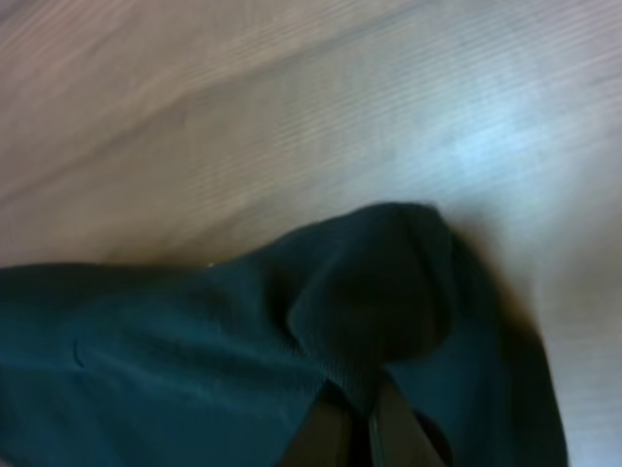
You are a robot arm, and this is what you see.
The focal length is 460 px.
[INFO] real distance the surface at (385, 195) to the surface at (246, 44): 0.158 metres.
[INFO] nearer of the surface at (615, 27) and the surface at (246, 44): The surface at (615, 27).
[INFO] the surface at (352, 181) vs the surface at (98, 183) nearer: The surface at (352, 181).
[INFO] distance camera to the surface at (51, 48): 0.438 metres.
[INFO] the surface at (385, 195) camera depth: 0.305 metres.
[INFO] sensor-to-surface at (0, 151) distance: 0.477 metres.
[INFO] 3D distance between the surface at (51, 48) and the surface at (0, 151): 0.119 metres.
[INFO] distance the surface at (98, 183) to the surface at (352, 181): 0.242 metres.
